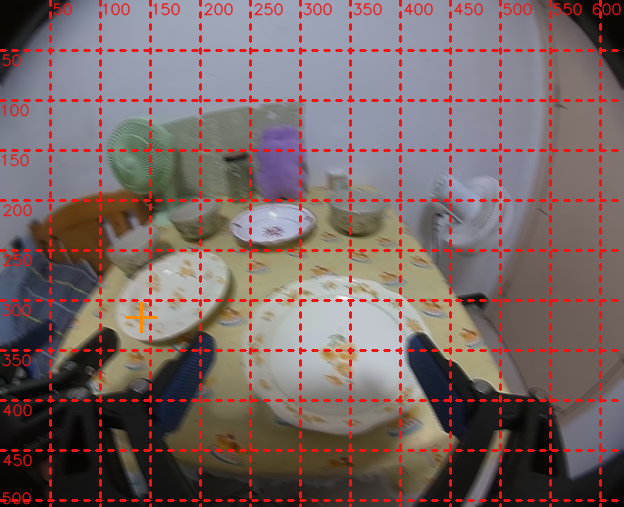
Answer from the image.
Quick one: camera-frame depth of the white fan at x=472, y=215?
609 millimetres
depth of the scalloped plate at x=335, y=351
276 millimetres
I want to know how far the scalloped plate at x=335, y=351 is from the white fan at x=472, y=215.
634 millimetres
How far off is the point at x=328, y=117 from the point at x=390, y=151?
233 millimetres
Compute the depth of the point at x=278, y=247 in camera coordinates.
472 millimetres
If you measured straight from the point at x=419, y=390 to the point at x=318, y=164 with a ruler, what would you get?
687 millimetres
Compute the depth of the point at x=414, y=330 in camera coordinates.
267 millimetres
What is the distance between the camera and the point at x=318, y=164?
714 millimetres
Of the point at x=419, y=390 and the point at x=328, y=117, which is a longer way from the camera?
The point at x=328, y=117
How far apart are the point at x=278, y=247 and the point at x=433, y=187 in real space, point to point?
534 millimetres
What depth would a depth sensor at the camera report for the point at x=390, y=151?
695 millimetres
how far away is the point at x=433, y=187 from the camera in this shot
659 millimetres
